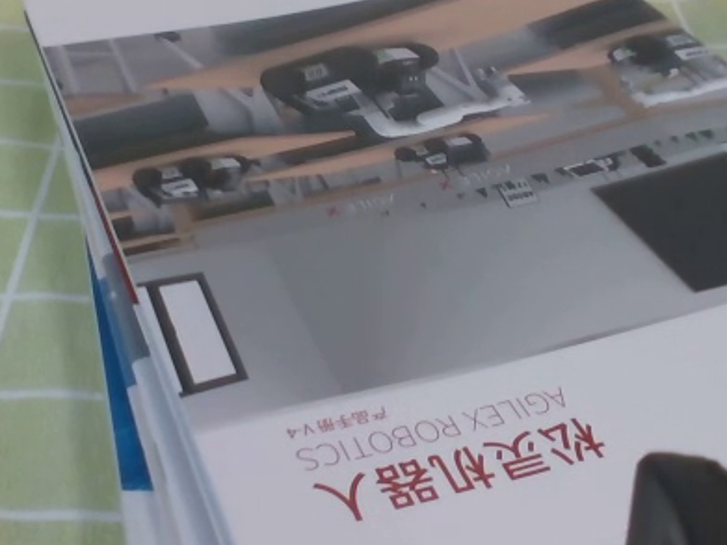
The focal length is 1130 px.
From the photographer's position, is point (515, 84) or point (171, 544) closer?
point (171, 544)

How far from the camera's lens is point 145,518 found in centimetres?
26.1

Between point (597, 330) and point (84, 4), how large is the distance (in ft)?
0.821

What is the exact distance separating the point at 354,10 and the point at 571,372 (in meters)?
0.204

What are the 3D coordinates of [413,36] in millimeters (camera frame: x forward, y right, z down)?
(403, 18, -83)

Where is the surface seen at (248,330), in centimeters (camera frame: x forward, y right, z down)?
(27.9, -2.9, 1.4)

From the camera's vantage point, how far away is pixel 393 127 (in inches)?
14.04

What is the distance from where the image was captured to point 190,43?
0.404m

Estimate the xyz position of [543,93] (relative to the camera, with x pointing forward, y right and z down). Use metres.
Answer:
(0.370, 0.058, -0.057)

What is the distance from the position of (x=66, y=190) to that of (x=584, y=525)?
0.220 metres

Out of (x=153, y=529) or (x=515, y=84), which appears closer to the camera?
(x=153, y=529)

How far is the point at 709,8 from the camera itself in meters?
0.477

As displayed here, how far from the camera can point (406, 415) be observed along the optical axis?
254mm

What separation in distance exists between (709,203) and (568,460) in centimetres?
10.6

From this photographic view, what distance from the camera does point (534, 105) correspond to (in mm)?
364

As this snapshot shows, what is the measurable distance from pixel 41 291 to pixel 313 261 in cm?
9.2

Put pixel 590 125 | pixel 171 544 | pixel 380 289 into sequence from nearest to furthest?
pixel 171 544, pixel 380 289, pixel 590 125

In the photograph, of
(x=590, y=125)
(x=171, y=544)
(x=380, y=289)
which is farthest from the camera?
(x=590, y=125)

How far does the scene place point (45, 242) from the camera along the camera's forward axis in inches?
13.98

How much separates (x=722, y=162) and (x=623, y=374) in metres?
0.097

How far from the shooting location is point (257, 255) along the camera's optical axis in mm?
305

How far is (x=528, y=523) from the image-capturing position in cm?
23.1
